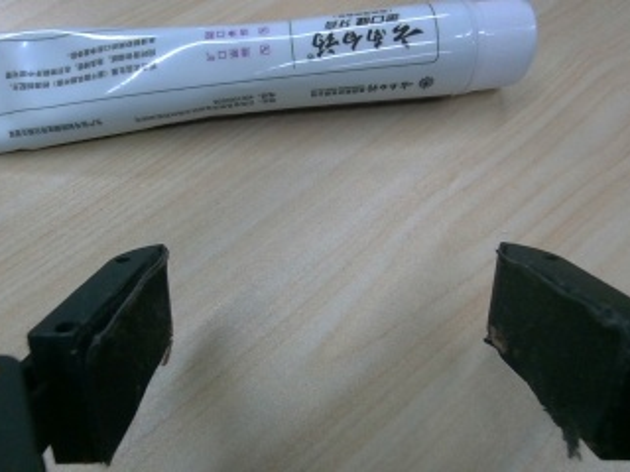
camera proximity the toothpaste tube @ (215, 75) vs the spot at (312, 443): The spot at (312, 443).
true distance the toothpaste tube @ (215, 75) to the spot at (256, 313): 7.5 cm.
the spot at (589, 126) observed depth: 15.1 cm.
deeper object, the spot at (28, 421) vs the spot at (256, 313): The spot at (256, 313).
